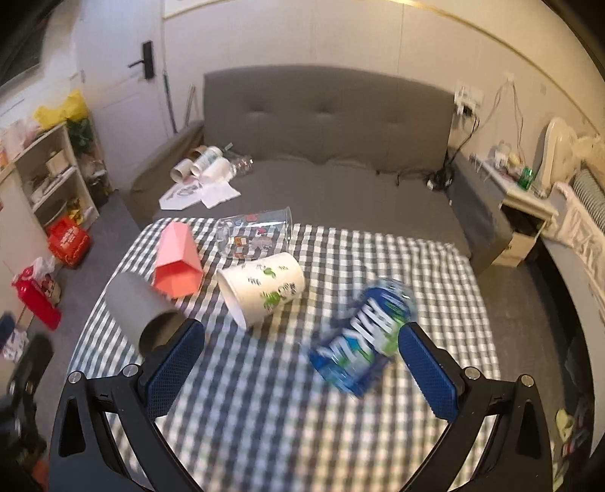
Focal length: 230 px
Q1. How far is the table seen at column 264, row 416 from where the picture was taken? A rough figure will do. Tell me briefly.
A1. Around 19 cm.

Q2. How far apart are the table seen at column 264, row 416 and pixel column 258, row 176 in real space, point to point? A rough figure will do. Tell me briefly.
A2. It's about 86 cm.

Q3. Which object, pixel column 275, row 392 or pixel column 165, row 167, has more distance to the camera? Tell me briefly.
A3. Looks like pixel column 165, row 167.

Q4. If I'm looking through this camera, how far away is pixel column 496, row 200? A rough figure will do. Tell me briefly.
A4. It's roughly 76 cm from the lens.

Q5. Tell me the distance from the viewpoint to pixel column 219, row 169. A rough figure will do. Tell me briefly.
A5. I'd estimate 87 cm.

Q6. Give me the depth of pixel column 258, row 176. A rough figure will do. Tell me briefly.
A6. Its depth is about 89 cm.

